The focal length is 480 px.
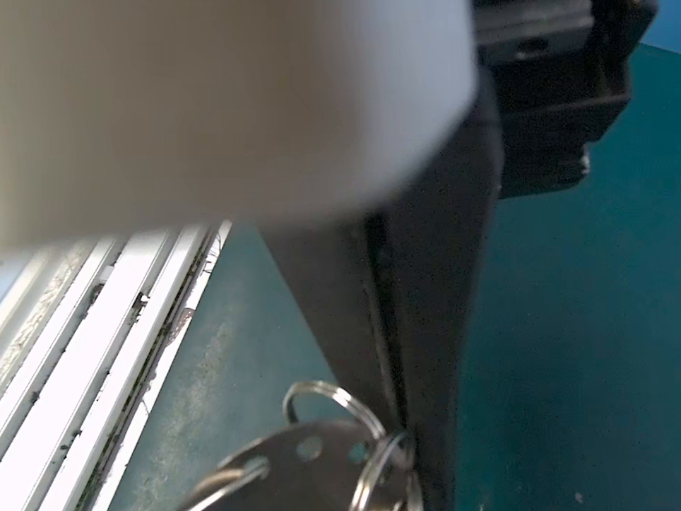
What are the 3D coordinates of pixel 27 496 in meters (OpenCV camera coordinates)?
(-0.159, 0.117, 0.267)

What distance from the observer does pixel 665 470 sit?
0.277 meters

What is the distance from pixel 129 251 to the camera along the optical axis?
0.347m

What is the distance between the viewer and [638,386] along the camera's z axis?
1.005 ft

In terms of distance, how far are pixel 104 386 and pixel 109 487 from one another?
0.182 ft

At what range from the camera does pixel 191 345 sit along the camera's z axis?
1.023 feet

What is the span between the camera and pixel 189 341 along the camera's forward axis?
31.3 centimetres

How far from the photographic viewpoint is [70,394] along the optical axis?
0.295m

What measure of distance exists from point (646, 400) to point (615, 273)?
97mm

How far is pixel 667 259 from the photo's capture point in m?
0.365

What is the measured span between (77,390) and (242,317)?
3.85 inches

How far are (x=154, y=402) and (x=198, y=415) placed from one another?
2.7 cm

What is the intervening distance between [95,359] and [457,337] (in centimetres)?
27.9

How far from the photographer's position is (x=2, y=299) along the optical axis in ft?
1.049

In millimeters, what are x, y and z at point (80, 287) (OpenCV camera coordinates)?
(-162, 20, 329)

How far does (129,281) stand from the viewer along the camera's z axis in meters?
0.334

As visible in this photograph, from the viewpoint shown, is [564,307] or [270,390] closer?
[270,390]

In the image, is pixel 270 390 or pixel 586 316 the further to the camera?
pixel 586 316

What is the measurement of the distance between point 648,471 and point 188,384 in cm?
29.4

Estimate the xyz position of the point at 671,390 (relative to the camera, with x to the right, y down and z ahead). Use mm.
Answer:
(236, 90, 305)
